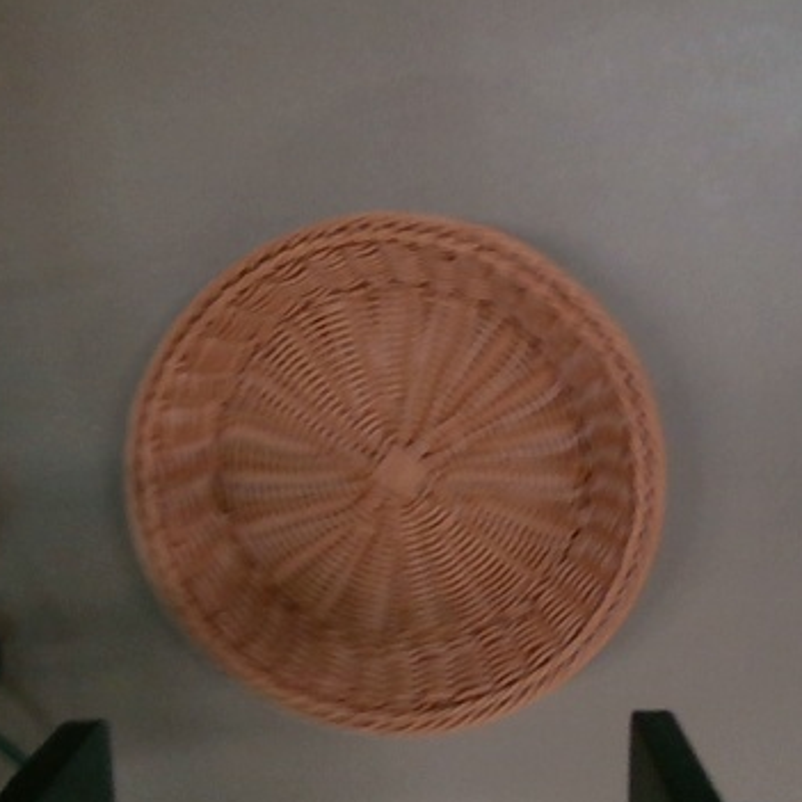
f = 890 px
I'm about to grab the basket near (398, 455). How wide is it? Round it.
29 cm
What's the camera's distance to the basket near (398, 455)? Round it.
52 cm
